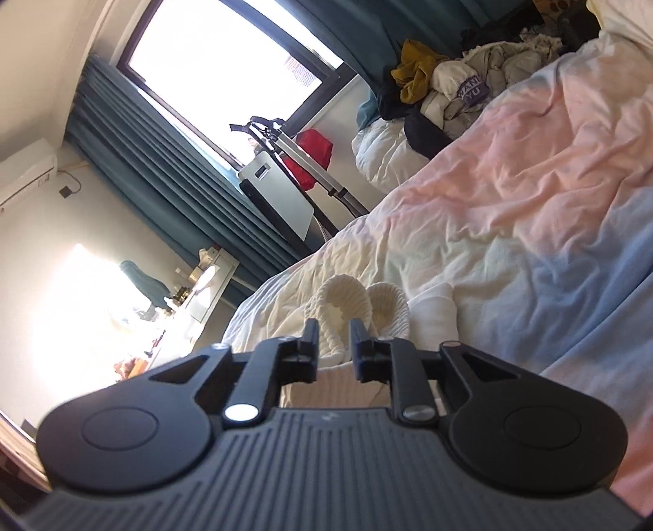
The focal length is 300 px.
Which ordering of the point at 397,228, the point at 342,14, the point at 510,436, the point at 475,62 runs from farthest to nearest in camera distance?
the point at 342,14
the point at 475,62
the point at 397,228
the point at 510,436

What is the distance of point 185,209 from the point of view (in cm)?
186.8

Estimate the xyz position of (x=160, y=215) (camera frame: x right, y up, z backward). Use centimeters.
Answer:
(-120.1, 26.2, -187.8)

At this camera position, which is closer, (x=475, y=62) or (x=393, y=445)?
(x=393, y=445)

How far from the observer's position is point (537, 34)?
0.784 m

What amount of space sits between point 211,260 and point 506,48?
1891 mm

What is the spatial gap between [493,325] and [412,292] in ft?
0.460

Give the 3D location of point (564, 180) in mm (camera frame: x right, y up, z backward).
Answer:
(258, 81, -257)

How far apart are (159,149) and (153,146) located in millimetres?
58

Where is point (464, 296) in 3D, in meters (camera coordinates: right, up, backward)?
(0.143, -0.047, -0.304)

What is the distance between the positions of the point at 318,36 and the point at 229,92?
741 millimetres

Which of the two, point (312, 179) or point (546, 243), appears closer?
point (546, 243)

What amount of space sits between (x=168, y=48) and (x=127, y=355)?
6.094 ft

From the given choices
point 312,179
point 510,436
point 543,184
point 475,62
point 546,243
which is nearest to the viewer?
point 510,436

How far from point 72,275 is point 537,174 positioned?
6.963 ft

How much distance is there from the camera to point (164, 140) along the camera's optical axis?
1.575m

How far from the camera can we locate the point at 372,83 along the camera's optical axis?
3.791 ft

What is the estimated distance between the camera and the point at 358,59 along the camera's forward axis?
1141 mm

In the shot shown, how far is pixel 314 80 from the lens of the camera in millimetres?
1504

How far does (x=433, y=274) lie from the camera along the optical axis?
1.198 feet

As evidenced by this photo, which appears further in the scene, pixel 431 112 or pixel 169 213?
pixel 169 213

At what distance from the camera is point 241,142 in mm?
1752

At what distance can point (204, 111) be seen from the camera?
1656 millimetres
